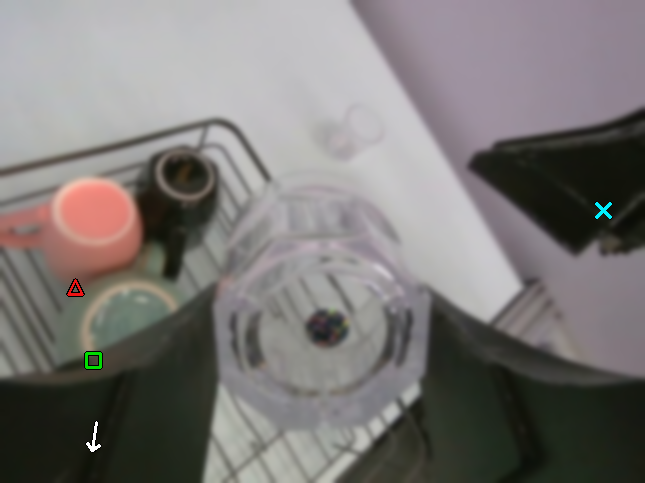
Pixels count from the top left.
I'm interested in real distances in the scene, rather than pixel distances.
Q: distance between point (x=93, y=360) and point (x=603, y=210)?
Best guess: 0.232 m.
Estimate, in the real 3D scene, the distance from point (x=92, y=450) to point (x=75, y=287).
My estimate is 0.357 m.
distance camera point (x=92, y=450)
That's 0.061 m.
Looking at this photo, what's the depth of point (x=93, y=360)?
It's about 0.078 m away.
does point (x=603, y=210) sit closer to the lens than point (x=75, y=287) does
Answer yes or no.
yes
